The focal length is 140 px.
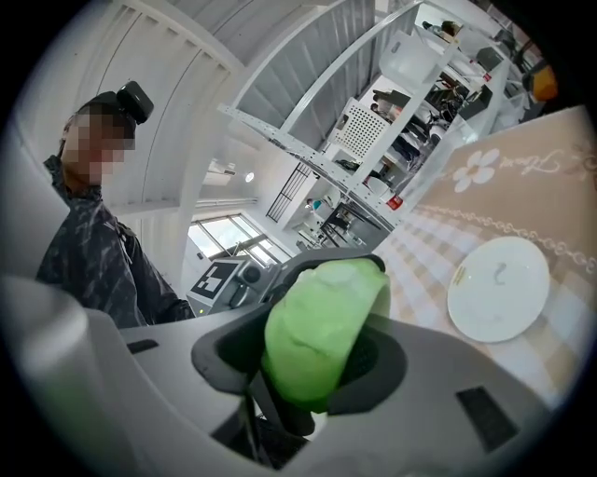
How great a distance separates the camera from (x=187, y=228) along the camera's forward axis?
6.101 feet

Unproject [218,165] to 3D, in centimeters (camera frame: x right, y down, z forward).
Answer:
(-297.3, -257.0, 443.7)

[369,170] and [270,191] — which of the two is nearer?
[369,170]

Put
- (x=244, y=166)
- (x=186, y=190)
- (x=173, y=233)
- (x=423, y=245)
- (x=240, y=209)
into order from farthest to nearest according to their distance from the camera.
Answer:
(x=240, y=209)
(x=244, y=166)
(x=173, y=233)
(x=186, y=190)
(x=423, y=245)

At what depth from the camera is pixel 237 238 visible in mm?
5257

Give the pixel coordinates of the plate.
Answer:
(497,289)

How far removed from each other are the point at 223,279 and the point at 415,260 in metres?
0.402

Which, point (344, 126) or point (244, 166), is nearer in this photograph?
point (344, 126)

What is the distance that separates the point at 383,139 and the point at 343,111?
220 mm

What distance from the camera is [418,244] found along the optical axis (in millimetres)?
317

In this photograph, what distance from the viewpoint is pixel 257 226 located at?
634.5 cm

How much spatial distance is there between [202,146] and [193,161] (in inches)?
8.55

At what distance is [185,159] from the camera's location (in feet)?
4.471

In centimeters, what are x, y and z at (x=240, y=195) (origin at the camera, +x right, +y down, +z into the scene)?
(-296.6, -200.1, 654.7)

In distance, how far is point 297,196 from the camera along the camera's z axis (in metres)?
6.441

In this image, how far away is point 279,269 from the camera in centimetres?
16.1

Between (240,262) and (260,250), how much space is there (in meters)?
5.531

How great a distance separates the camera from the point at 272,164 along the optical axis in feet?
20.444
